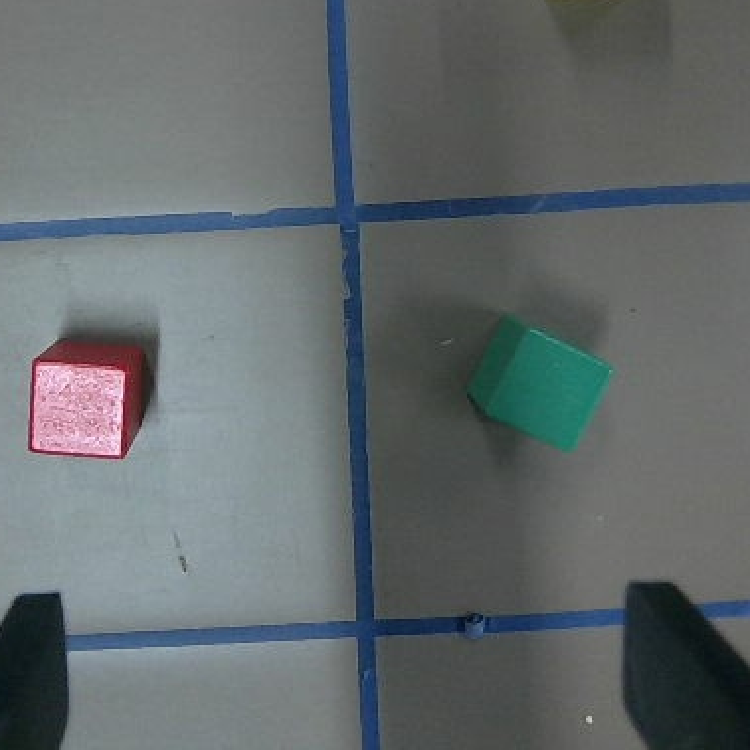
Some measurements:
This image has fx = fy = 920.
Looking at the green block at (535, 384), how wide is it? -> 6.1 cm
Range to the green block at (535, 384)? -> 46.4 cm
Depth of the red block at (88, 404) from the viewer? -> 46.7 cm
